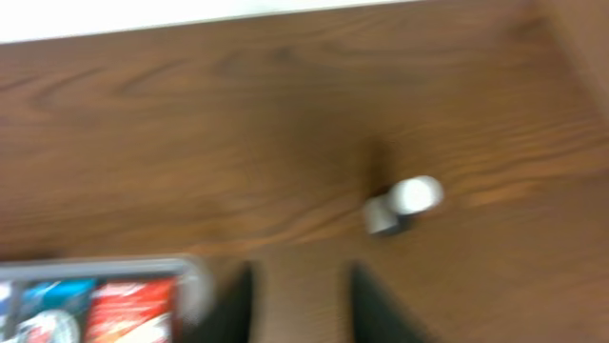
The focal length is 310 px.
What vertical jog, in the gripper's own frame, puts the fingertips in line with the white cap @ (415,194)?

down: 6.4 cm

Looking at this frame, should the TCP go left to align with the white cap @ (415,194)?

no

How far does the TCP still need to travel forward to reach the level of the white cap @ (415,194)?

17.2 cm

